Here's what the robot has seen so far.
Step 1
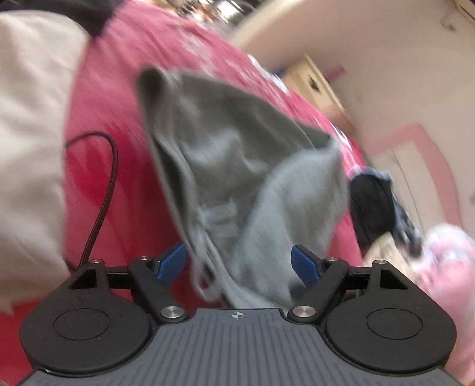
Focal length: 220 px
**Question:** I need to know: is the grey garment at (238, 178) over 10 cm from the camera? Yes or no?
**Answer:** Yes

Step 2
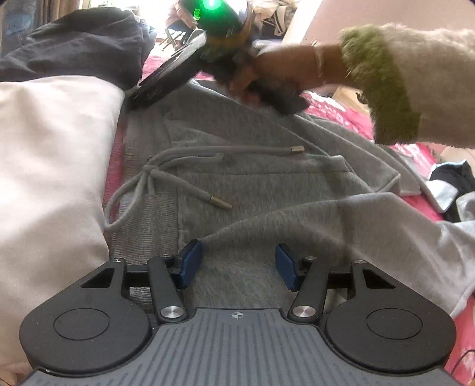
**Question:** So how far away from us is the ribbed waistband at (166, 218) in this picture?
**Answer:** It's 14.8 cm away.

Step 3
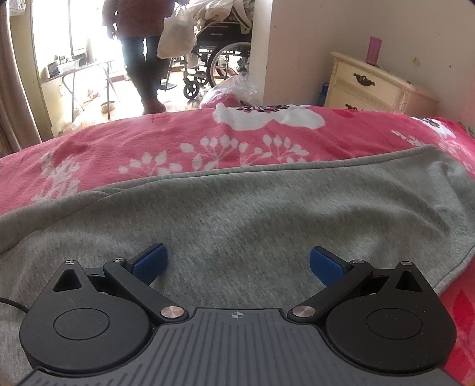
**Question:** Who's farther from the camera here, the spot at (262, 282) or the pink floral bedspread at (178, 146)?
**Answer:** The pink floral bedspread at (178, 146), it's more distant.

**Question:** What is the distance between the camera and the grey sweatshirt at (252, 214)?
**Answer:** Depth: 17.5 cm.

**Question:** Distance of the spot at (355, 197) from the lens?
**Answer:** It's about 20.4 cm away.

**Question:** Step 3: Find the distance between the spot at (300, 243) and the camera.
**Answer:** Depth: 16.0 cm.

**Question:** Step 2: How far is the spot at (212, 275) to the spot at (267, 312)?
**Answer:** 7.2 cm or so.

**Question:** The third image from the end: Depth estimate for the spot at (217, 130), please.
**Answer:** I'd estimate 28.9 cm.

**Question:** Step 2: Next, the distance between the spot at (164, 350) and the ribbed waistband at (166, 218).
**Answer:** About 10.9 cm, straight-line.

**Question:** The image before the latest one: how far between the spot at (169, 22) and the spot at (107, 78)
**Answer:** Best guess: 235.4 cm.

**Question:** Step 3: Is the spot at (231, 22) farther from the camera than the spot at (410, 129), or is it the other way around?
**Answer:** I think the spot at (231, 22).

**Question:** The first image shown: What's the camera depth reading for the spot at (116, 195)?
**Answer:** It's about 18.6 cm away.

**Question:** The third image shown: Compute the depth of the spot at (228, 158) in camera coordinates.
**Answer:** That's 23.6 cm.

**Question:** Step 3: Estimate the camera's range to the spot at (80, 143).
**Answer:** It's roughly 24.1 cm from the lens.

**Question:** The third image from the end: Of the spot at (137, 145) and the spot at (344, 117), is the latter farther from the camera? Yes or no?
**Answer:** Yes

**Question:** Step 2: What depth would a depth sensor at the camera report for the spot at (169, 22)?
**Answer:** Maybe 174.6 cm.

